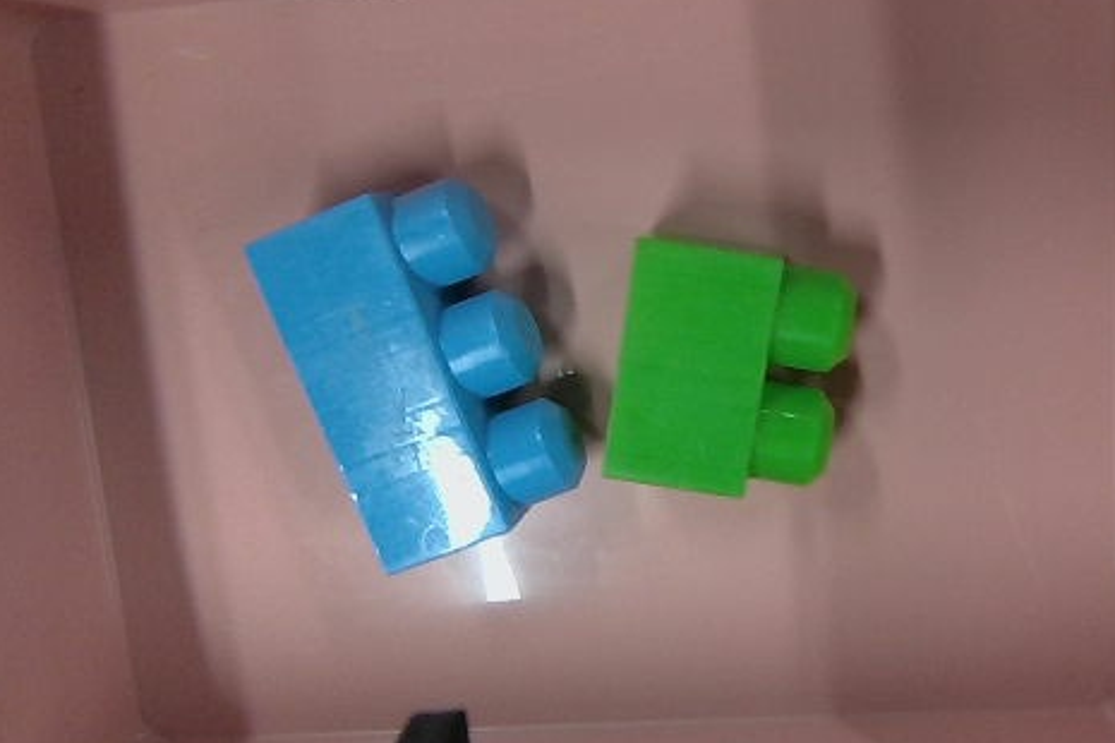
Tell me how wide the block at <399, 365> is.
Approx. 6 cm.
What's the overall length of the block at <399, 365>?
Approx. 10 cm.
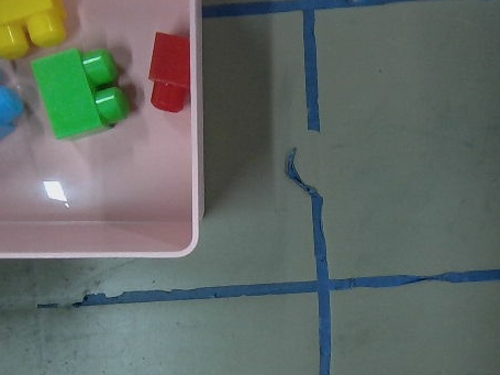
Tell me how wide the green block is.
Approx. 6 cm.
